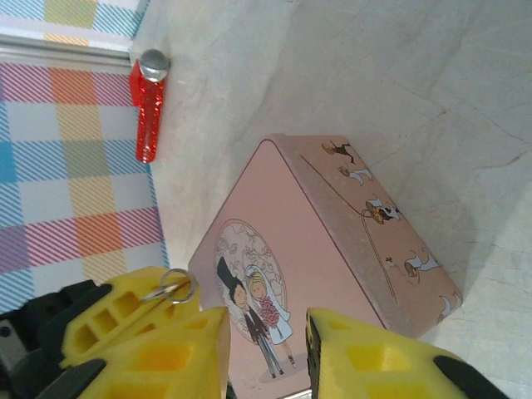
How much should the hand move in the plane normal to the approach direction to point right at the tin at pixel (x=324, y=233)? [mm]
Shift 39 mm right and 43 mm down.

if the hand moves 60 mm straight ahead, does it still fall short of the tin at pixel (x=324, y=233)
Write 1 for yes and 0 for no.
1

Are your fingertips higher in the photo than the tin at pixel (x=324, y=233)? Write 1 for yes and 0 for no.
0.

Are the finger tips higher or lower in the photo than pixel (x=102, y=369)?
In the photo, the finger tips appear higher than pixel (x=102, y=369).

